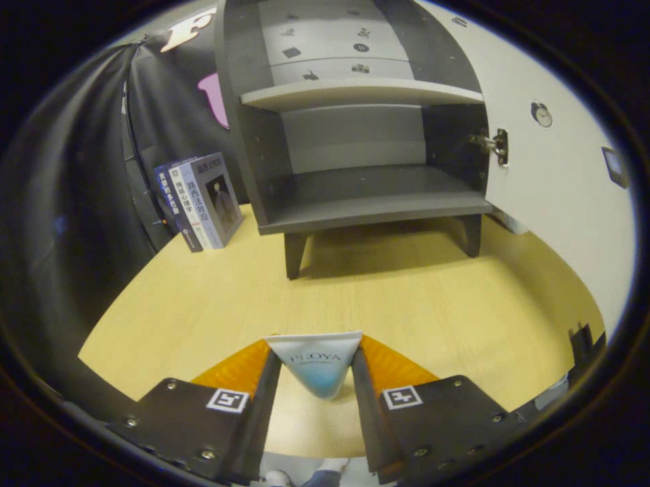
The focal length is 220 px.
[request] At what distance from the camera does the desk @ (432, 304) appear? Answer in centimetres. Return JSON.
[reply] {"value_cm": 29.6}
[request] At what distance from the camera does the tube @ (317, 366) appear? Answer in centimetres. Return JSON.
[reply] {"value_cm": 11.4}
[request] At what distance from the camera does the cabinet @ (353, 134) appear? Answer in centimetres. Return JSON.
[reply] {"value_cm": 50.1}
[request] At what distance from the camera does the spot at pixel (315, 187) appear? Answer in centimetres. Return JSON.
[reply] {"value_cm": 45.1}
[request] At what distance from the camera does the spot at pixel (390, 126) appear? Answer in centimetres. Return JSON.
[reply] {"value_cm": 48.5}
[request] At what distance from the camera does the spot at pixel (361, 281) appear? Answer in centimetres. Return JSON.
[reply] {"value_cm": 36.9}
